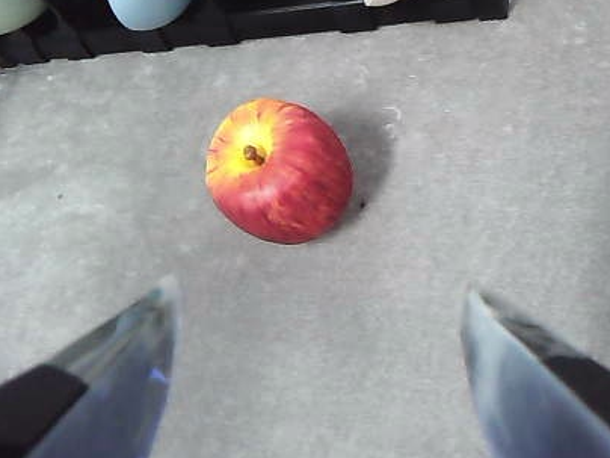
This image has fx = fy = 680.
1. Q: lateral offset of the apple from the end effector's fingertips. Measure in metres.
left: 0.020 m
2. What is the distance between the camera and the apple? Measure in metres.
0.317 m
